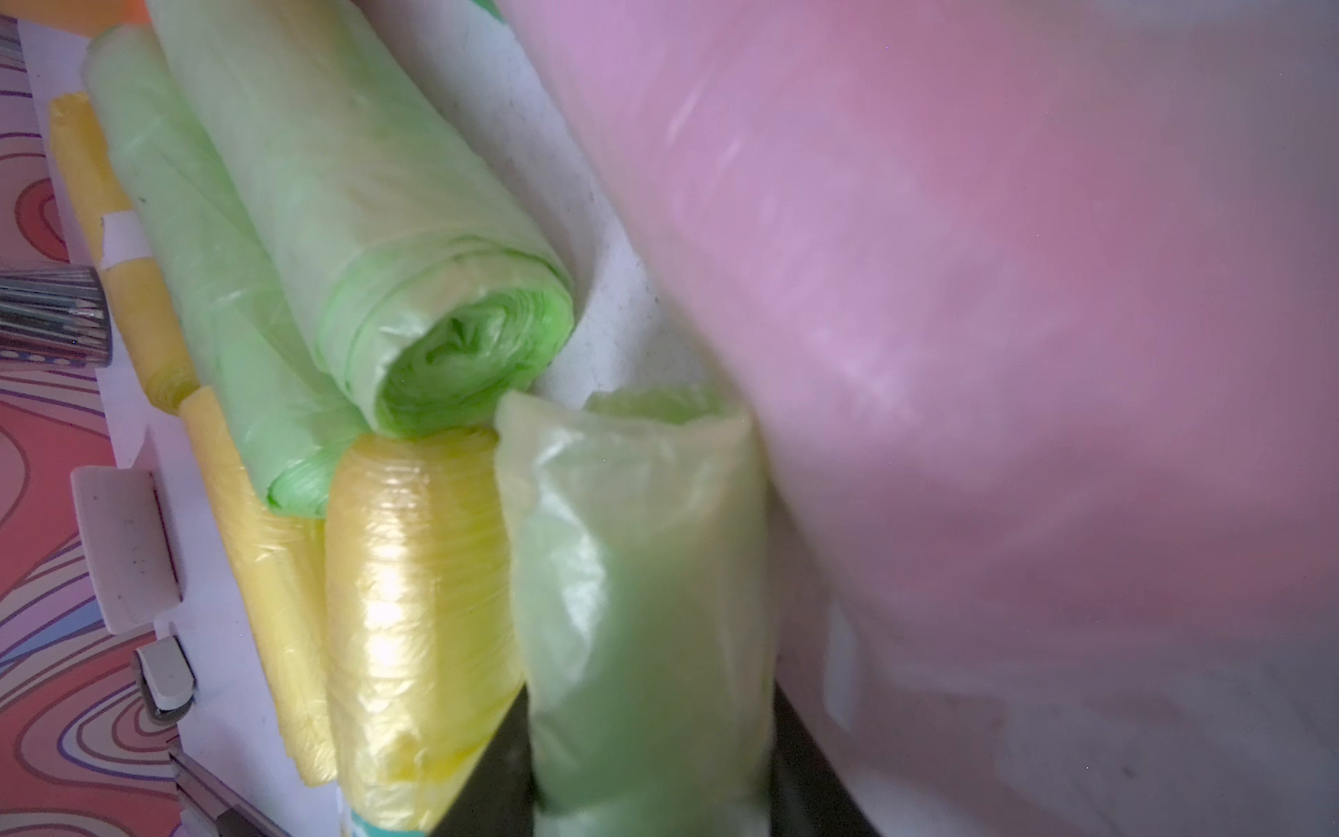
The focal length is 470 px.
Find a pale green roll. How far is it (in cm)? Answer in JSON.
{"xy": [425, 277], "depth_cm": 8.6}
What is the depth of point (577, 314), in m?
0.12
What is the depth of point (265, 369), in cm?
12.7
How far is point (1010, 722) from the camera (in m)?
0.08
